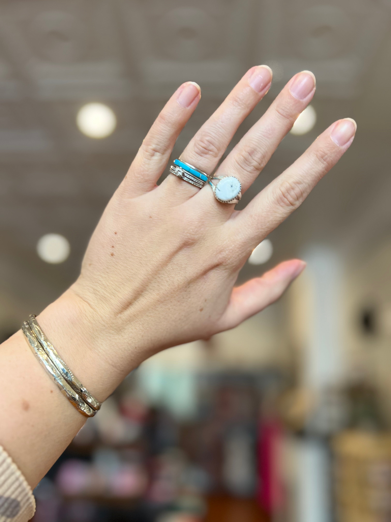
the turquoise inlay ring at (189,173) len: 0.019 m.
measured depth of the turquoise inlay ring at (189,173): 0.298 m.
